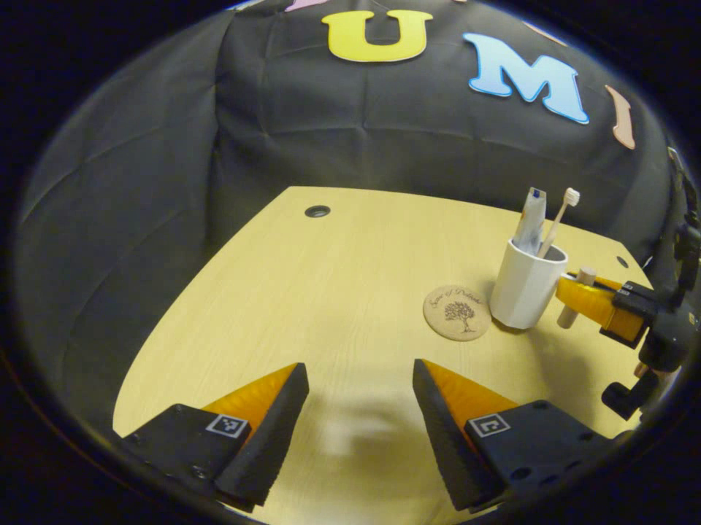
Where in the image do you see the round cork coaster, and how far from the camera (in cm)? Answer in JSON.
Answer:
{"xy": [457, 312], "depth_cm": 29.9}

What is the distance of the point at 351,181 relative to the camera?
0.71 metres

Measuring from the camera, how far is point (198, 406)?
0.18m

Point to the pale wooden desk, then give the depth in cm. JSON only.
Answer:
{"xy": [333, 292], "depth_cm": 34.2}

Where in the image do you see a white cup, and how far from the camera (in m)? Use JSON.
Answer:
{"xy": [527, 292], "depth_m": 0.225}

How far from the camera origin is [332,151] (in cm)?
65.5

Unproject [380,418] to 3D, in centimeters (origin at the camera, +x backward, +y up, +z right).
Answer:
(-19.4, -19.0, 3.0)

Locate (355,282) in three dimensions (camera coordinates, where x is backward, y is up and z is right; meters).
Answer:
(-0.356, -0.035, 0.008)

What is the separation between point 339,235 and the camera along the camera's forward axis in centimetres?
45.5

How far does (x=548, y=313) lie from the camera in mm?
275

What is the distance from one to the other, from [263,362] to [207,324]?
0.395 feet

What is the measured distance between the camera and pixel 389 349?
0.27 meters

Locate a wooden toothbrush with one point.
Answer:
[558,219]

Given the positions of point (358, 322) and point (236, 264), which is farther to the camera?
point (236, 264)

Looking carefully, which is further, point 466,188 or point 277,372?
point 466,188

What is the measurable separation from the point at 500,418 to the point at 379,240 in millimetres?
401

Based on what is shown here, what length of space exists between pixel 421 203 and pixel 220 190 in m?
0.81

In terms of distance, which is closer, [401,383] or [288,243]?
[401,383]

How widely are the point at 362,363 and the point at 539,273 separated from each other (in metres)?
0.25

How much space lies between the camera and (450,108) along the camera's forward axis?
1.527ft

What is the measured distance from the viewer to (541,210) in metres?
0.20
